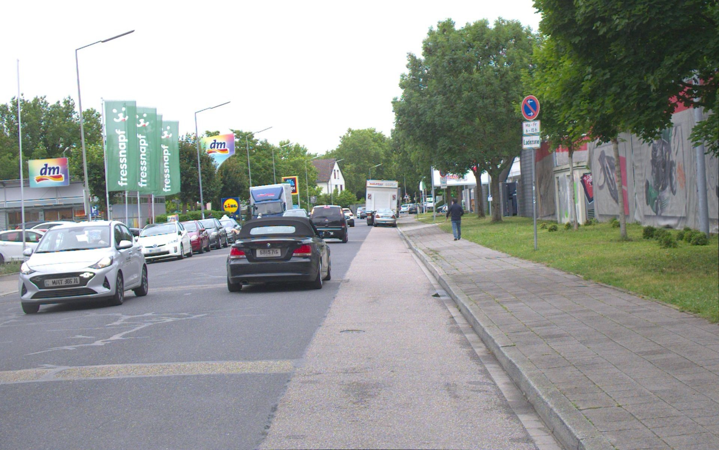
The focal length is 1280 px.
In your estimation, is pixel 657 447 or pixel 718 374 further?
pixel 718 374

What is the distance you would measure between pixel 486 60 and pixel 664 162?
2325cm

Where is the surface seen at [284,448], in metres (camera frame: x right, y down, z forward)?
(-0.45, 1.41, 7.97)

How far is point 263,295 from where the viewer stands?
872 inches

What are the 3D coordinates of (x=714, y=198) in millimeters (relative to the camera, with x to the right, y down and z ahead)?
(8476, -505, 30415)

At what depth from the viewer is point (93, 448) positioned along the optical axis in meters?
8.05

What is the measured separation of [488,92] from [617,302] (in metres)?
45.9

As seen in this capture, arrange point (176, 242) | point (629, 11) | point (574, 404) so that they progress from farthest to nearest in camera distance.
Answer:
point (176, 242) → point (629, 11) → point (574, 404)

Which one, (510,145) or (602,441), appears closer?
(602,441)

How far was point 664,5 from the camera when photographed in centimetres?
1835

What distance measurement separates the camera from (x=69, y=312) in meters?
21.4

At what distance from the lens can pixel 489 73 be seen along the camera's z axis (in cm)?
7602

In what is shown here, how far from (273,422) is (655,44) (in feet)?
39.7

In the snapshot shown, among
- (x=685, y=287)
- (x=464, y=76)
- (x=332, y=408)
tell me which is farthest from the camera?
(x=464, y=76)

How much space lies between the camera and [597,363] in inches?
428

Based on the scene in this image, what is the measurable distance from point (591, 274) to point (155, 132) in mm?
41508

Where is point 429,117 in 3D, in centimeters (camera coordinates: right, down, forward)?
(360, -504, 6343)

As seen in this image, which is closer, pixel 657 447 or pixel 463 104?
pixel 657 447

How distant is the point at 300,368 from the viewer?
11.9 metres

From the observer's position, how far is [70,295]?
21.8 metres

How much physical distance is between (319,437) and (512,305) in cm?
902

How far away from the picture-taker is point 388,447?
8.03m

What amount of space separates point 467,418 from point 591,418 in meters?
1.20
